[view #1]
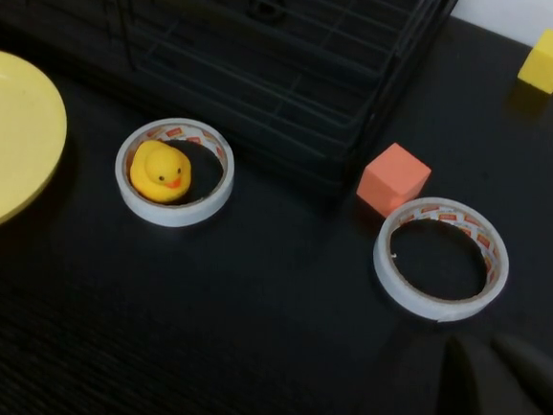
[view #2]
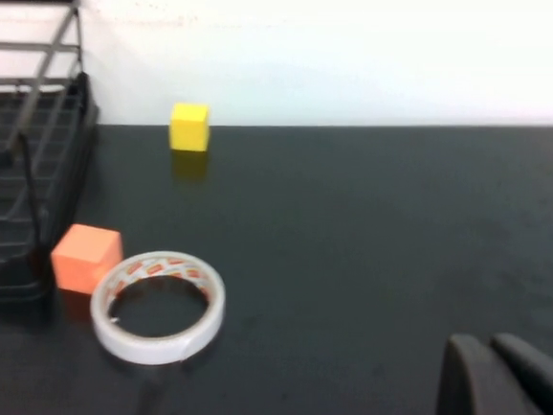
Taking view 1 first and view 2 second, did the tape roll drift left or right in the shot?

Left

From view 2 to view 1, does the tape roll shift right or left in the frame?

Right

